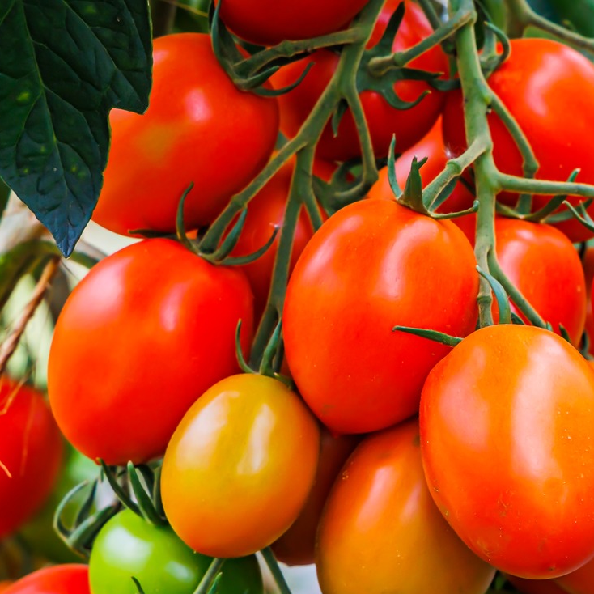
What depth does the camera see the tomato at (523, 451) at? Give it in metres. 0.284
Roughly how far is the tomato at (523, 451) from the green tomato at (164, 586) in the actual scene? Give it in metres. 0.108
